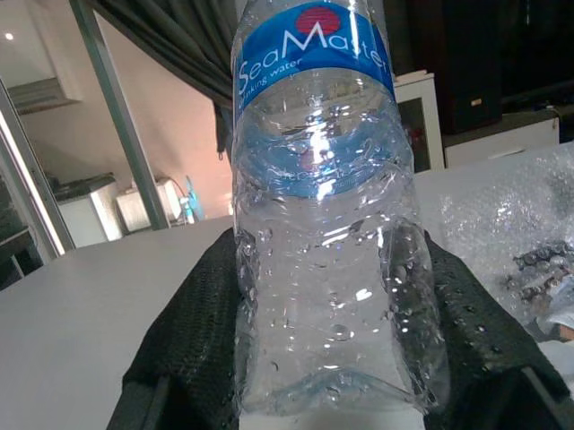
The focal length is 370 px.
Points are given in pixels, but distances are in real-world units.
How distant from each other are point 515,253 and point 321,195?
0.26 m

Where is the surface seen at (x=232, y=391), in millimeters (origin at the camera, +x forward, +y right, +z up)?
(69, -11, -34)

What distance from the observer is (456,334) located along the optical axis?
2.46 inches

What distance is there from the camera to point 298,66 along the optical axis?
0.09 metres

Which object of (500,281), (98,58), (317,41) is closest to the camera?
(317,41)

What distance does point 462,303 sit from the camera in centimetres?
6.6

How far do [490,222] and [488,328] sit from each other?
321mm

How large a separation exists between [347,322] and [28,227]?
1440 mm

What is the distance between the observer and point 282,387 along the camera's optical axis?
7.2cm

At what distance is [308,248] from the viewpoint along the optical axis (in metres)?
0.08

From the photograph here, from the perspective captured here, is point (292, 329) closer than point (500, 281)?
Yes

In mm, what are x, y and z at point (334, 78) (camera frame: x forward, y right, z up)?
(89, 11, 33)

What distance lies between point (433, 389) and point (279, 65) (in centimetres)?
7.8

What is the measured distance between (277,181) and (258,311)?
1.17 inches

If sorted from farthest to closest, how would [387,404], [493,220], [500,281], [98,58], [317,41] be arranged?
[98,58], [493,220], [500,281], [317,41], [387,404]

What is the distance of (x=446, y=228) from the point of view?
1.233 feet

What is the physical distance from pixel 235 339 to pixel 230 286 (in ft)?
0.04

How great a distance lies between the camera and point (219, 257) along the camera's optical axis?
0.08 meters

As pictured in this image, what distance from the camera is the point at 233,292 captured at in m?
0.07

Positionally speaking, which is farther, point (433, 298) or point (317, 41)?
point (317, 41)

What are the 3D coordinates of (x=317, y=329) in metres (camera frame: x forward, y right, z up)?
(0.073, 0.006, -0.023)

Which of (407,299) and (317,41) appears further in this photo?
(317,41)

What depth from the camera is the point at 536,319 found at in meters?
0.22
